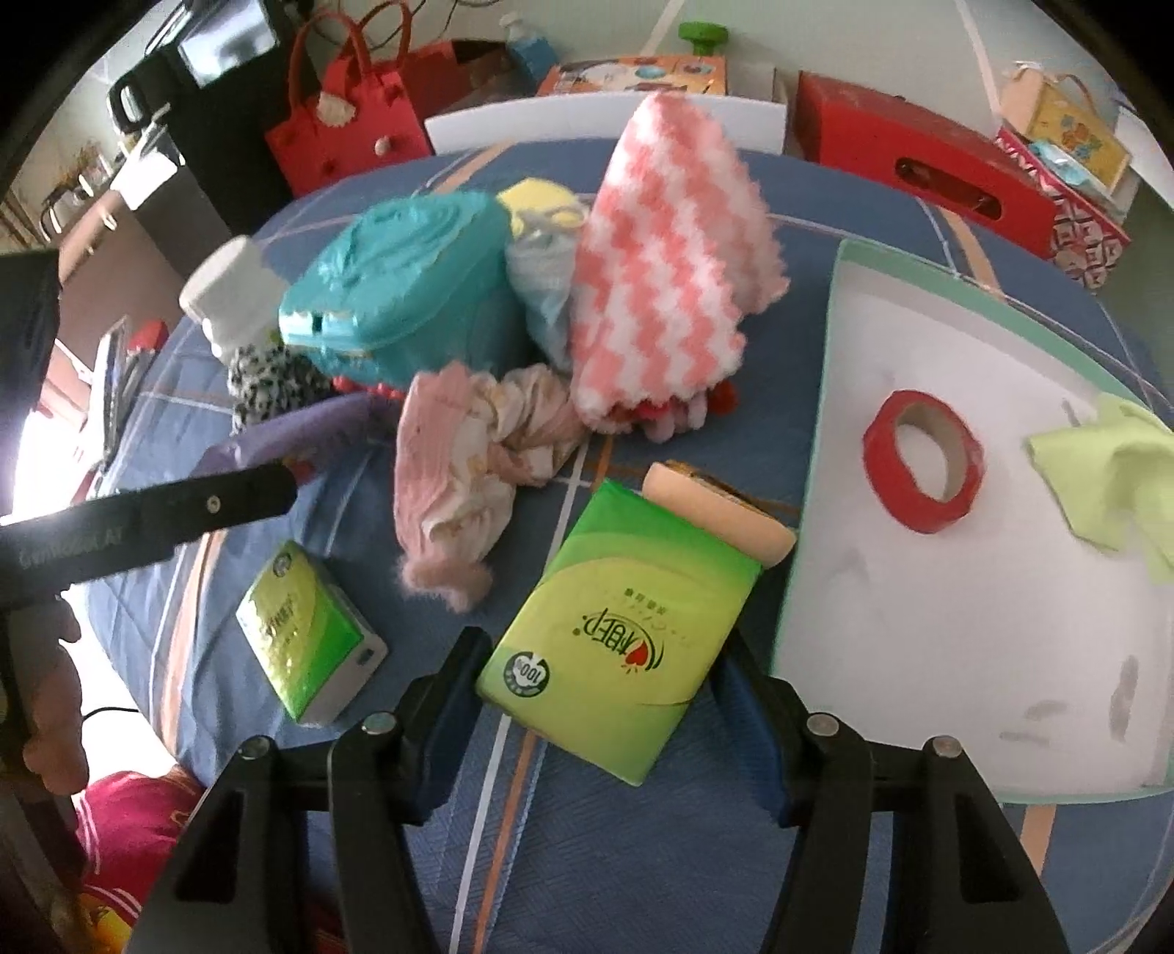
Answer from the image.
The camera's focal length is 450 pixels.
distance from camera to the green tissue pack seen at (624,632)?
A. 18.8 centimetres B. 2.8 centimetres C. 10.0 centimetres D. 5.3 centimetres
C. 10.0 centimetres
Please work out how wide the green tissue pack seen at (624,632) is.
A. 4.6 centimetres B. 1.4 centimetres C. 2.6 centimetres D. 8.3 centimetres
A. 4.6 centimetres
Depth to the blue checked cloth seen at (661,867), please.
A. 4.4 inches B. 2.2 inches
A. 4.4 inches
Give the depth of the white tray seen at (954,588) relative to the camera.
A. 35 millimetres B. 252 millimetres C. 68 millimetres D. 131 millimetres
D. 131 millimetres
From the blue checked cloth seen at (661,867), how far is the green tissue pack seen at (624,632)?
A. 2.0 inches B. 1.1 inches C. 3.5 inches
C. 3.5 inches
